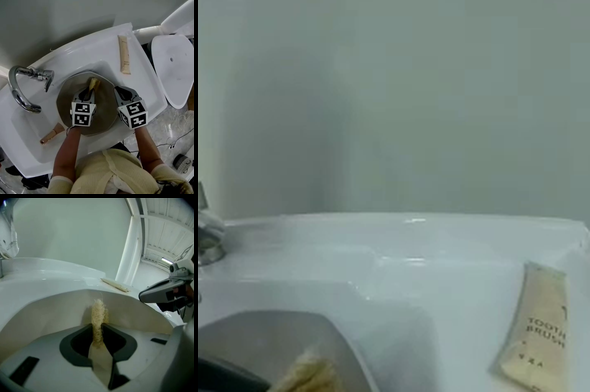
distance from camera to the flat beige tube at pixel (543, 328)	14.4 centimetres
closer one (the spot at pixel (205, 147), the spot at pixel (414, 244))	the spot at pixel (414, 244)
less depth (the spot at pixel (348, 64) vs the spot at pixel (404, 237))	the spot at pixel (404, 237)
